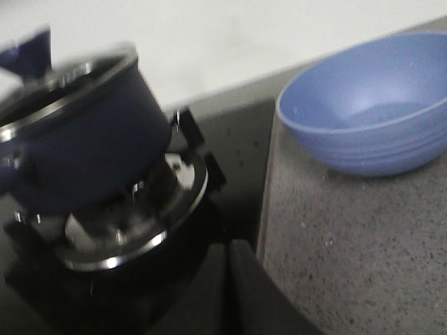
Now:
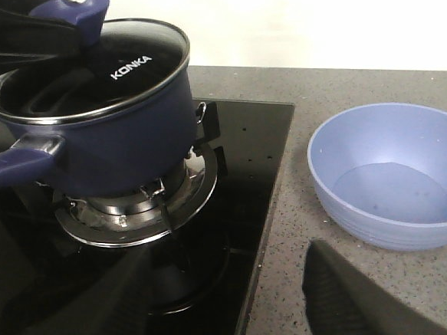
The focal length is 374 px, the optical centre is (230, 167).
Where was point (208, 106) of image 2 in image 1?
[182, 114]
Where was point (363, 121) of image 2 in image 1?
[331, 71]
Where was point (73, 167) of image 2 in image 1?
[46, 176]
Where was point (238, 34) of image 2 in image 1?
[207, 59]
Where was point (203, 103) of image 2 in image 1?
[176, 111]
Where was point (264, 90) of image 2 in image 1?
[243, 98]
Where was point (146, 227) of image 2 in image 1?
[144, 236]
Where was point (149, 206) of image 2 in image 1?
[141, 215]
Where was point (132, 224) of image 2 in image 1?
[130, 238]
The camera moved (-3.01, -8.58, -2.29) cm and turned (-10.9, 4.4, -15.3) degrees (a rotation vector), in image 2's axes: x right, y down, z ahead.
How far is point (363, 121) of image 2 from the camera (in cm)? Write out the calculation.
Match in image 1: (331, 71)
Lens distortion: small
With the camera's turn undone = (331, 71) rotated by (10.9, -4.4, 15.3) degrees = (338, 23)
Disparity in y = 23 - 121 = -98 px
Pixels from centre = 23 - 167 = -144 px
Depth = (focal length * move down - pixels from centre * move ahead) / disparity = (374 * (-8.58) - (-144) * (-2.29)) / (-98) = (-3208.92 - 329.76) / (-98) = -3538.68 / (-98) = 36.1 cm
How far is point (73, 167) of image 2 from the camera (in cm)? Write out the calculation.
Match in image 1: (46, 176)
Lens distortion: small
With the camera's turn undone = (46, 176) rotated by (10.9, -4.4, 15.3) degrees = (18, 47)
Disparity in y = 47 - 167 = -120 px
Pixels from centre = 47 - 167 = -120 px
Depth = (focal length * move down - pixels from centre * move ahead) / disparity = (374 * (-8.58) - (-120) * (-2.29)) / (-120) = (-3208.92 - 274.8) / (-120) = -3483.72 / (-120) = 29.0 cm
